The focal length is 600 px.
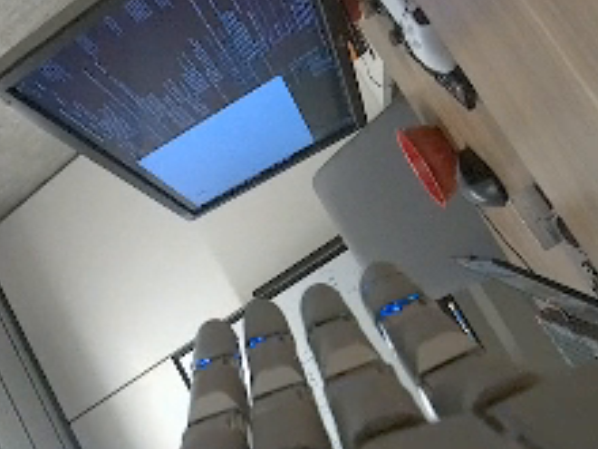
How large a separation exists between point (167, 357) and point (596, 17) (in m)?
2.227

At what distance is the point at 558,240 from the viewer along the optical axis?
845 mm

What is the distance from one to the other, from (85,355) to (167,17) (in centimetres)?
202.3

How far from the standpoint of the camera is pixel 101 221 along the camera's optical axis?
8.036 ft

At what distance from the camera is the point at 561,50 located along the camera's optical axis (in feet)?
1.185

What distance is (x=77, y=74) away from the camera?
67.8 cm

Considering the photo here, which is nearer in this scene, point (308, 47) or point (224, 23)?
point (224, 23)

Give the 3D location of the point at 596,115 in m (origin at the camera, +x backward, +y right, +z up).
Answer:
(-0.367, 0.144, 0.048)

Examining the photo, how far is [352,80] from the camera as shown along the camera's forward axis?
1.013 m

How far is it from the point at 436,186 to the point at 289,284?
909 millimetres

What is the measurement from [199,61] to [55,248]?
6.411ft

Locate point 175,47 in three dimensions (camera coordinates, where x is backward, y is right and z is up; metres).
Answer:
(-0.727, -0.151, 0.191)

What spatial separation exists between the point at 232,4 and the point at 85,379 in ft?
6.737

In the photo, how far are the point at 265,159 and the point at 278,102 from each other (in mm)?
178

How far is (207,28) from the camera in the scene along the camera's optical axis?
730 millimetres

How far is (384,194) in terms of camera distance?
1.645m

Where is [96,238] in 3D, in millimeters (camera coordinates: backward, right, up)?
(-2447, -857, -46)

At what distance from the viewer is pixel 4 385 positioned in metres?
2.146

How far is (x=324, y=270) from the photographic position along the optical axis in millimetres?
2045
